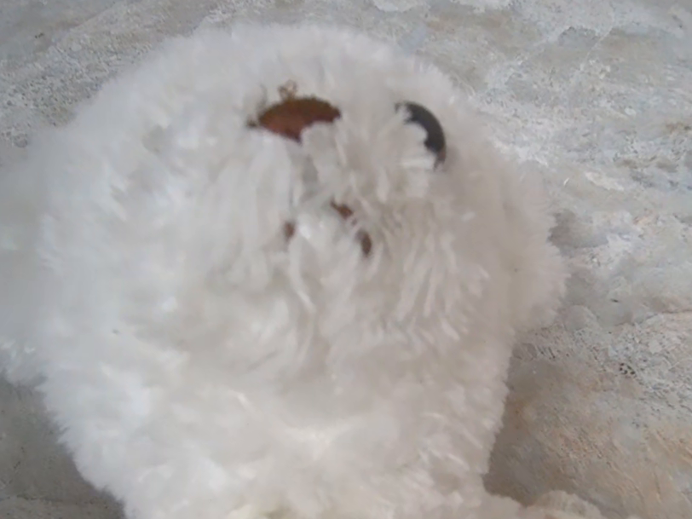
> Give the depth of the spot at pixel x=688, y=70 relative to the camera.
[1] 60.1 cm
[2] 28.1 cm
2
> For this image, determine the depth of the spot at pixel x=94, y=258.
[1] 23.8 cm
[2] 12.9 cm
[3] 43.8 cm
2
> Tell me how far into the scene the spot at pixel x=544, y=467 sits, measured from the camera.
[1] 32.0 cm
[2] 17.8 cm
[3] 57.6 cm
2
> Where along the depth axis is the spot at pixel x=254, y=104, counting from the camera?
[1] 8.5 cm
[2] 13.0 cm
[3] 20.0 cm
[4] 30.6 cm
2
